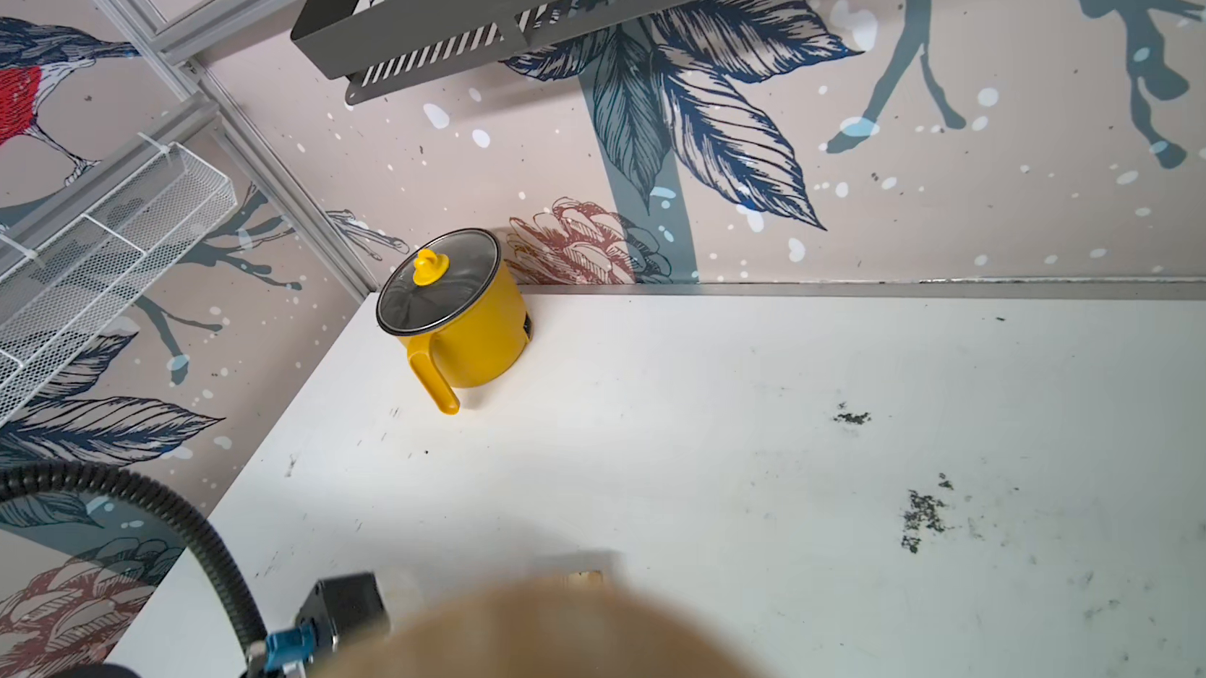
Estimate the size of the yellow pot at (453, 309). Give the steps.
True span: about 17.0 cm
Edge pixels: (416, 253), (502, 372)
Span in pixels = sqrt((502 - 416)^2 + (372 - 253)^2) = 147 px
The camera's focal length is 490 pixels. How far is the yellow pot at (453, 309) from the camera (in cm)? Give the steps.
Distance = focal length * true span / span in pixels = 490 * 17.0 / 147 = 56.7 cm
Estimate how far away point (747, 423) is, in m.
0.471
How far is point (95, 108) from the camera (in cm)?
61.6
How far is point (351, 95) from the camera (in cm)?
43.2
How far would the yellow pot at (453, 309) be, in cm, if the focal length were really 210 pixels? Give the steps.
Distance = focal length * true span / span in pixels = 210 * 17.0 / 147 = 24.3 cm
